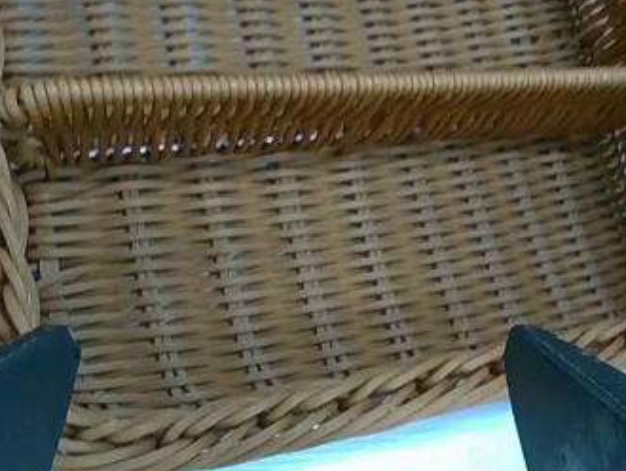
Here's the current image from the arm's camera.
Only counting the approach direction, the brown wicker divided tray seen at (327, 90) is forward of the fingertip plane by 10.7 cm.
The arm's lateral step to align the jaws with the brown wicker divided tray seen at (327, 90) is 1.0 cm right.
